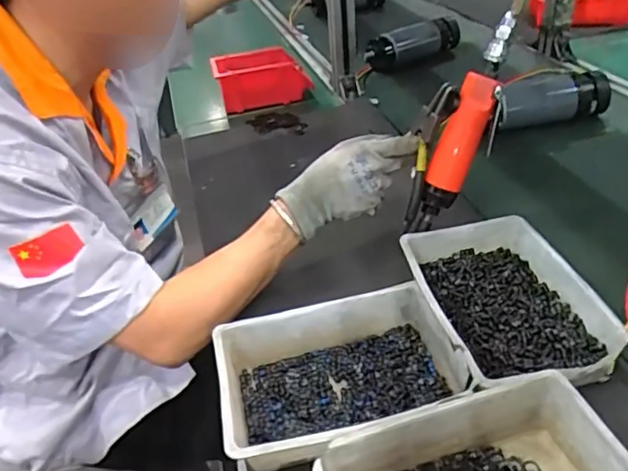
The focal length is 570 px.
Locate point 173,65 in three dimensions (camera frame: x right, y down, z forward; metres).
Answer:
(-0.205, -0.248, 0.835)

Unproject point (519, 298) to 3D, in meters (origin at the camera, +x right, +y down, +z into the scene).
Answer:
(0.206, 0.064, 0.576)

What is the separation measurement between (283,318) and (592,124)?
0.681 m

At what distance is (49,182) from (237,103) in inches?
27.63

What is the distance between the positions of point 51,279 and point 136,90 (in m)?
0.366

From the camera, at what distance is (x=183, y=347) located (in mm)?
584

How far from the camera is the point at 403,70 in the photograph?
49.33 inches

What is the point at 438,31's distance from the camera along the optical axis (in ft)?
4.120

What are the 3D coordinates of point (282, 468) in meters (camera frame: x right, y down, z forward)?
(-0.026, 0.189, 0.465)

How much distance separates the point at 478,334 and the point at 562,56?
85.9 cm

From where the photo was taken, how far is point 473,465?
0.441m

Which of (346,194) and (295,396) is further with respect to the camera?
(346,194)

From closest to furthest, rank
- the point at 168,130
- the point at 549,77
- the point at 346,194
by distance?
the point at 346,194
the point at 549,77
the point at 168,130

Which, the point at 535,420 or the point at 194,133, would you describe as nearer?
the point at 535,420

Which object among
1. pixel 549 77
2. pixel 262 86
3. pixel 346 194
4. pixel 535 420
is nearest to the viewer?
pixel 535 420

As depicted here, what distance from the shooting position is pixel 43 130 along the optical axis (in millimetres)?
557

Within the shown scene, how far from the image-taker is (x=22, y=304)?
52.9 cm

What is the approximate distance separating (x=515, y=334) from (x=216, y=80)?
0.772 m

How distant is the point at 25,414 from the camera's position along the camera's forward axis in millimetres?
716

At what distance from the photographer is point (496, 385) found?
1.468ft

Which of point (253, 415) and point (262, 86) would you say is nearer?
point (253, 415)

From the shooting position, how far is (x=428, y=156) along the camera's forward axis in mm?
618

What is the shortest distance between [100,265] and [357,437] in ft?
0.958
